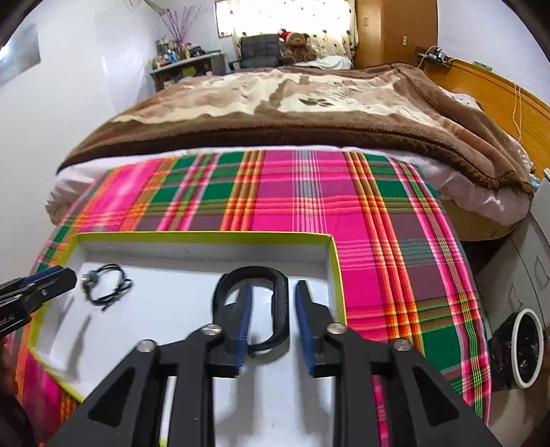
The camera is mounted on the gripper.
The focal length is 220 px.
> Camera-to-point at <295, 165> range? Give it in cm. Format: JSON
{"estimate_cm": 27.7}
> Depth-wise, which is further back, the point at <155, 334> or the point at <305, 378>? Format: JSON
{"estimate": "point at <155, 334>"}
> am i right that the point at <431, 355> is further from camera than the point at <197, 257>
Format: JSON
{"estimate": false}
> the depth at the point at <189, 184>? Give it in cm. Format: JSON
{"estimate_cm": 27.0}
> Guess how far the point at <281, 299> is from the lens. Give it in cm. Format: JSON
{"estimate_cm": 13.6}
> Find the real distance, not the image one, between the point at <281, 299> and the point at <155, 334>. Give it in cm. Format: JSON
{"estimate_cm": 10.4}
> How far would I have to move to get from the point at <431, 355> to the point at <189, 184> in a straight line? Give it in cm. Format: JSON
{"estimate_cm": 31.8}
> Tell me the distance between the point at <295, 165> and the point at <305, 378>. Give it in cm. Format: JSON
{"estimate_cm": 23.8}
